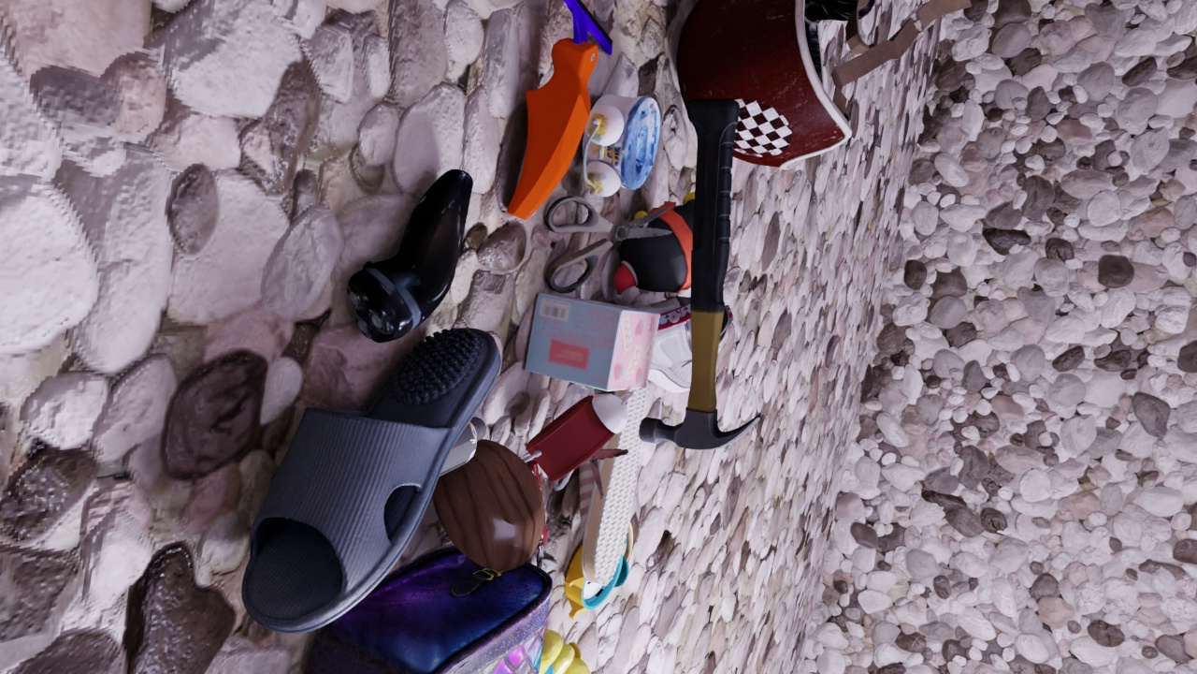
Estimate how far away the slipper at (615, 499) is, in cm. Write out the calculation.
Edge pixels: (637, 389), (598, 587)
True size parallel to the image plane ≈ 23.3 cm
Apparent size = √((637 - 598)² + (587 - 389)²) = 202 px
Focal length ≈ 860 px
Distance = focal length × true size / apparent size = 860 × 23.3 / 202 = 99.2 cm
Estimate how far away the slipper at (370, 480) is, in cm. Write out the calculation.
Edge pixels: (443, 330), (283, 633)
True size parallel to the image plane ≈ 22.9 cm
Apparent size = √((443 - 283)² + (633 - 330)²) = 343 px
Distance = focal length × true size / apparent size = 860 × 22.9 / 343 = 57.4 cm
